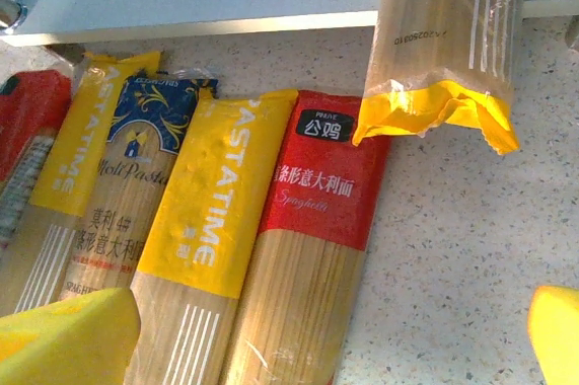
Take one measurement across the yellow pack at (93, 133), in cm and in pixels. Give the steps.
Real size ≈ 14.2 cm
Edges: (61, 210), (125, 58)
Apparent size = sqrt((125 - 61)^2 + (210 - 58)^2) = 165 px
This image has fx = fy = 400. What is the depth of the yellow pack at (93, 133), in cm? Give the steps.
Distance = focal length * real size / apparent size = 400 * 14.2 / 165 = 34.4 cm
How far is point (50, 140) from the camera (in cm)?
35.4
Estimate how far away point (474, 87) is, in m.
0.184
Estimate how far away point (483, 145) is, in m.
0.269
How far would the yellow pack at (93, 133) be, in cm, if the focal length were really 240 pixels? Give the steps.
Distance = focal length * real size / apparent size = 240 * 14.2 / 165 = 20.7 cm
